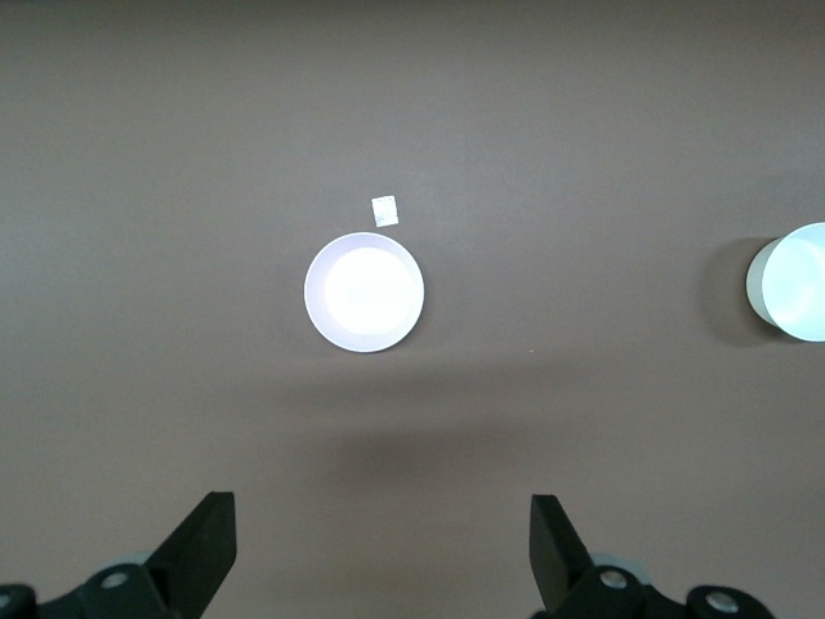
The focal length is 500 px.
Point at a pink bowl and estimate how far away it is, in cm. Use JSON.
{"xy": [365, 294], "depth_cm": 54.3}
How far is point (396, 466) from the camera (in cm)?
55.9
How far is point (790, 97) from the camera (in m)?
0.520
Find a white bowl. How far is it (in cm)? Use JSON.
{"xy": [793, 280], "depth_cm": 52.7}
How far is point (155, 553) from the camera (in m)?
0.117
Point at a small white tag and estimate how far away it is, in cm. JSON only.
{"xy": [383, 210], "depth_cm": 53.6}
